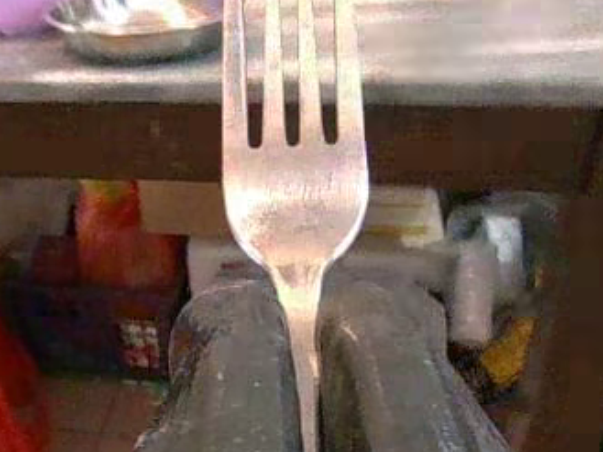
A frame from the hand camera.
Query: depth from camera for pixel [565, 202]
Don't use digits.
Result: Five hundred seventy millimetres
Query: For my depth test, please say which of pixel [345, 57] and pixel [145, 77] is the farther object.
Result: Pixel [145, 77]
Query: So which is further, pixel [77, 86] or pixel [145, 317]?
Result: Pixel [145, 317]
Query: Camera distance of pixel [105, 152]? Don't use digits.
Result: Five hundred fifty millimetres
